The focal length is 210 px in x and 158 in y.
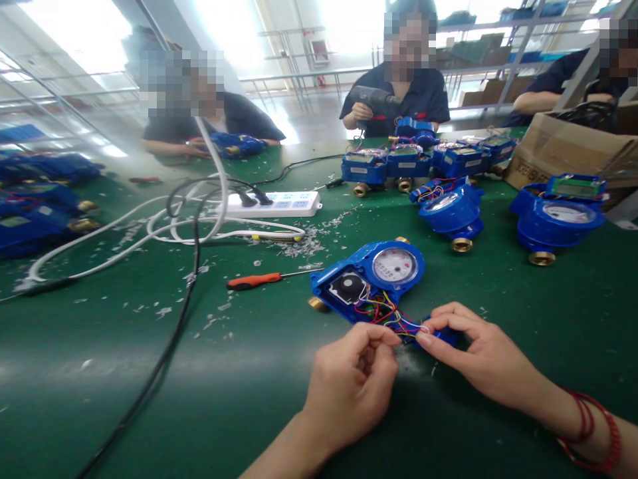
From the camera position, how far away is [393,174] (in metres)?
0.484

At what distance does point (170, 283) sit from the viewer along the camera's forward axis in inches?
17.74

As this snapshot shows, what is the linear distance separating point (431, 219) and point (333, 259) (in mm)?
201

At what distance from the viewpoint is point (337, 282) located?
25.7 cm

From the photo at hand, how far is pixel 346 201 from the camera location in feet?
1.746

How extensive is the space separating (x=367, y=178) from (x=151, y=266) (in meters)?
0.515

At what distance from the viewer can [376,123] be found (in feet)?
3.203

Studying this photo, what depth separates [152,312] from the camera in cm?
40.6

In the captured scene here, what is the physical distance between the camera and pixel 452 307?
0.658ft

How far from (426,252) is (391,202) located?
0.210 metres

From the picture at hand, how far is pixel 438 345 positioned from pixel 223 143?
3.393 feet

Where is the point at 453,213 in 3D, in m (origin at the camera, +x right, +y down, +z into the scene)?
(0.208, -0.054, 0.281)

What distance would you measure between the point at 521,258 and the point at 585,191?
0.168 metres

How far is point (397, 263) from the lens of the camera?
0.259 m

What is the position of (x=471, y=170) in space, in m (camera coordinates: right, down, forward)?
(0.355, -0.219, 0.412)

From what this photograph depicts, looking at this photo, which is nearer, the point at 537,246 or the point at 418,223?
the point at 537,246

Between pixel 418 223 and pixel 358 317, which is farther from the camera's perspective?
pixel 418 223

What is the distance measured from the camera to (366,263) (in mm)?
245

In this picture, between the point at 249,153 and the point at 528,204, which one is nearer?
the point at 528,204

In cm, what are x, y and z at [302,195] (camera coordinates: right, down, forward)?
(-3.6, -14.6, 54.1)

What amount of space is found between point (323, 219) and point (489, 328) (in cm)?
40.5
